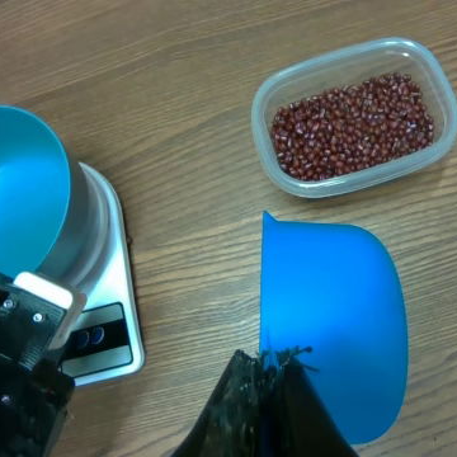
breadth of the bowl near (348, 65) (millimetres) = 161
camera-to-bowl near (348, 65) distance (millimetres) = 354
